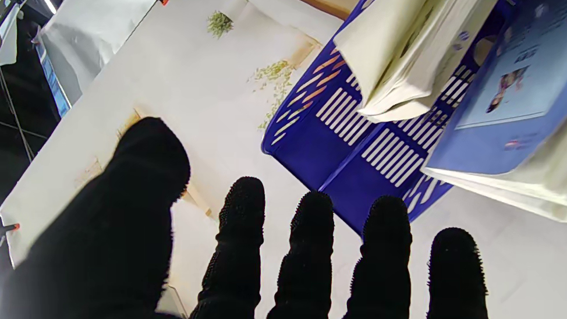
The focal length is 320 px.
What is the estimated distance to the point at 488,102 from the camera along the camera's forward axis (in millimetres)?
216

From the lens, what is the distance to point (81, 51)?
237.1 cm

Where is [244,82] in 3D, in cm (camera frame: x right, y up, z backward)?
(-9.0, 18.0, -77.9)

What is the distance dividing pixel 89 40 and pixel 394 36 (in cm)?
268.4

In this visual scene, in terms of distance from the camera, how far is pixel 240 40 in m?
0.837

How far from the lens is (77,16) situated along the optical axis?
2.474 metres

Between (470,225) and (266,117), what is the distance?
449mm

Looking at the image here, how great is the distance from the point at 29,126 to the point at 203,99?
14.547 feet

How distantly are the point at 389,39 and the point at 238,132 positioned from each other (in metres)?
0.588

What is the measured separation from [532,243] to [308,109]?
342 millimetres

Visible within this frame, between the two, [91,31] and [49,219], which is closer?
[49,219]

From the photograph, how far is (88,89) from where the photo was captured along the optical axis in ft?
3.567

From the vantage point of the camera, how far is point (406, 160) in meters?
0.384

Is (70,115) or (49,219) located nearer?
(49,219)

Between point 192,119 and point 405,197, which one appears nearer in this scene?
point 405,197

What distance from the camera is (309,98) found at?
36.9 cm

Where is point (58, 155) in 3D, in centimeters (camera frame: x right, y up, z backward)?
(-72.4, 1.1, -106.0)

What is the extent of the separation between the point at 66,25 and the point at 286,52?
2577 mm

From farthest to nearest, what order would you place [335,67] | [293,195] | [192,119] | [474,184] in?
1. [192,119]
2. [293,195]
3. [335,67]
4. [474,184]

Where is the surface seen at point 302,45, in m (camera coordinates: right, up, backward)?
(0.044, 0.252, -0.732)

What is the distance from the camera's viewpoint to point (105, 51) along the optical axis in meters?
2.178

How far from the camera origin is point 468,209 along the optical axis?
0.440m

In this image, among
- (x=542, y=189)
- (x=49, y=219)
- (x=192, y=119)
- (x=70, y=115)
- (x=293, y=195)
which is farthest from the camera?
(x=70, y=115)
